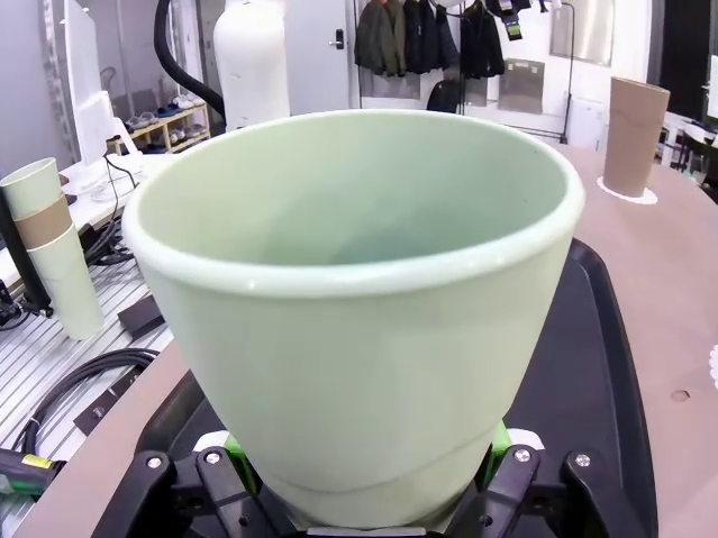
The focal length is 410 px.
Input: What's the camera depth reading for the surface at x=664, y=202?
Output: around 460 millimetres
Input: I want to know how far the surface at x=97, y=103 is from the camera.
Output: around 725 millimetres
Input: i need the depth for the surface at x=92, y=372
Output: around 426 millimetres
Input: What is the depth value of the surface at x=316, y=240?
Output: around 118 millimetres
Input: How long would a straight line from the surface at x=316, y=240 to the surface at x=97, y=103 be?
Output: around 908 millimetres
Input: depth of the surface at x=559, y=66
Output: around 3211 millimetres
